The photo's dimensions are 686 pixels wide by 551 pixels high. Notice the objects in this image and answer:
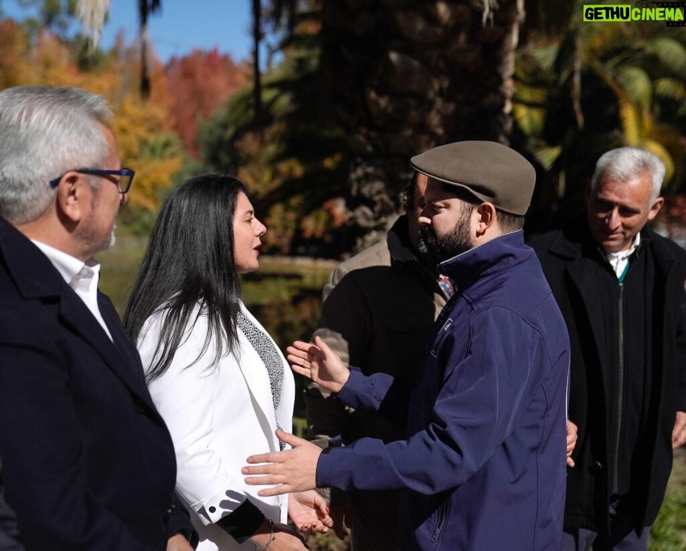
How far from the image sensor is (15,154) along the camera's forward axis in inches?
59.9

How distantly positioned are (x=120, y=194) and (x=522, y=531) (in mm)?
1454

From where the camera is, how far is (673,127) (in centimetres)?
1532

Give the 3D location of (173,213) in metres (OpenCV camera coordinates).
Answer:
(-0.56, -0.21, 2.35)

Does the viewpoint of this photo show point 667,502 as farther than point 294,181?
No

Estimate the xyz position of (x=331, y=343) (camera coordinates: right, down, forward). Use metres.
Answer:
(-0.05, 0.28, 2.90)

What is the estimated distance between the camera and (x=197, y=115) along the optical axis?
43.2 metres

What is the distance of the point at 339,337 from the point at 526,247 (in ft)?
3.09

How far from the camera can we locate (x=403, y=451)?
2002mm

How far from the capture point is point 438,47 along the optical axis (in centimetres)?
555

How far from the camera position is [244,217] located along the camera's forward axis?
2.41 metres

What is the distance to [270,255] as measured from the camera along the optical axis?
25609mm

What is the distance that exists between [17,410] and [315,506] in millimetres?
1408

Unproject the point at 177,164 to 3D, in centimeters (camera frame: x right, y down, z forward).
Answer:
(-624, -420, 2689)

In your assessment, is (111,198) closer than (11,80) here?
Yes

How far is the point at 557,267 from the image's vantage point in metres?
3.23

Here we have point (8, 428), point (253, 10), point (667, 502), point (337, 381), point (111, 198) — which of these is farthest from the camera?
point (253, 10)

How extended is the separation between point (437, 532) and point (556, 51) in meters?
14.0

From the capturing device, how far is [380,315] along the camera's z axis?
285 cm

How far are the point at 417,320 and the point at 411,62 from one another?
3120 millimetres

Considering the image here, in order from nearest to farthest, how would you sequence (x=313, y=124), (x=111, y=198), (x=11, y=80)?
1. (x=111, y=198)
2. (x=313, y=124)
3. (x=11, y=80)

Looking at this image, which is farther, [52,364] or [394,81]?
[394,81]

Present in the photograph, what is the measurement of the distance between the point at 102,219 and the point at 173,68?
209ft
